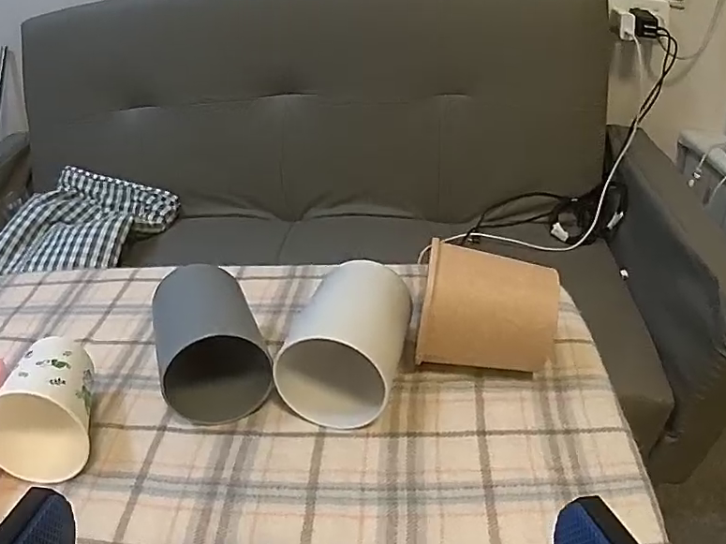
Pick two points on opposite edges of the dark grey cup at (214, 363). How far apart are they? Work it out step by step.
Real span ≈ 10.8 cm
Edge pixels: (200, 265), (223, 422)
Span in the image = sqrt((223 - 200)^2 + (422 - 265)^2) = 159 px
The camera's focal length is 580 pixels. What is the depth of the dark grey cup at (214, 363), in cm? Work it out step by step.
Depth = focal length * real span / span in the image = 580 * 10.8 / 159 = 39.4 cm
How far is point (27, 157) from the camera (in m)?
1.122
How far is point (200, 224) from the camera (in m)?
1.060
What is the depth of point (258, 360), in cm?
37.9
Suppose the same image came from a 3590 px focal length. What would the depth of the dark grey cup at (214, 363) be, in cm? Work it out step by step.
Depth = focal length * real span / span in the image = 3590 * 10.8 / 159 = 243.8 cm
